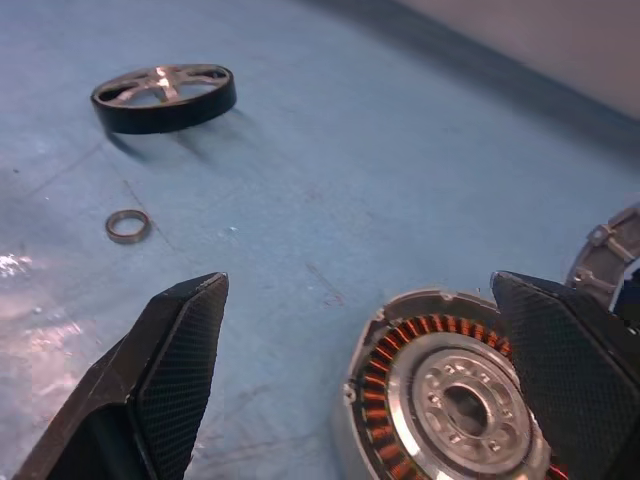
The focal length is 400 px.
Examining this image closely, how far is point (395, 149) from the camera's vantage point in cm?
29.6

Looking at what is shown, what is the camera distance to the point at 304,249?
0.216 meters

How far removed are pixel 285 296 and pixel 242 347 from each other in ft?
0.110

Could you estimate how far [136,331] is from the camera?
0.072 m

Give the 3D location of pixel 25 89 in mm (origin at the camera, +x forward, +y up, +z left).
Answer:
(267, 105, 197)

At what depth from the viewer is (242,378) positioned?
164mm

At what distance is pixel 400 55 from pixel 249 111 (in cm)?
21.1

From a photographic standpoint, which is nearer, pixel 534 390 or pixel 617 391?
pixel 617 391

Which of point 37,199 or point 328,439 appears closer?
point 328,439

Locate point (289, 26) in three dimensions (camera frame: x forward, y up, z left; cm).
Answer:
(41.3, 22.8, 2.5)

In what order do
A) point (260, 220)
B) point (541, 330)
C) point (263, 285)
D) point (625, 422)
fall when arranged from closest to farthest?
point (625, 422)
point (541, 330)
point (263, 285)
point (260, 220)

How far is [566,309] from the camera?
0.074 metres

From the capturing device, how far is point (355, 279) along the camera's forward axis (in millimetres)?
209

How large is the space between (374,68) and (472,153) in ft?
0.453

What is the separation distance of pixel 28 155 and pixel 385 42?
0.360 m

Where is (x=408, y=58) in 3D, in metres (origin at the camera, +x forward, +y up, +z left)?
(0.411, 0.193, -0.100)

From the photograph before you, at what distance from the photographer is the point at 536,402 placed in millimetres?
82

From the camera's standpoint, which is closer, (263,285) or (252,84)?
(263,285)

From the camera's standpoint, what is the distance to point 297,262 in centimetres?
20.9

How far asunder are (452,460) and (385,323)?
53mm

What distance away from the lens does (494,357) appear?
5.97 inches

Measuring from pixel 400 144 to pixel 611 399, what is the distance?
0.260 metres

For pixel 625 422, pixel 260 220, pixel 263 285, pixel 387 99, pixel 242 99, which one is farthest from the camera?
pixel 387 99
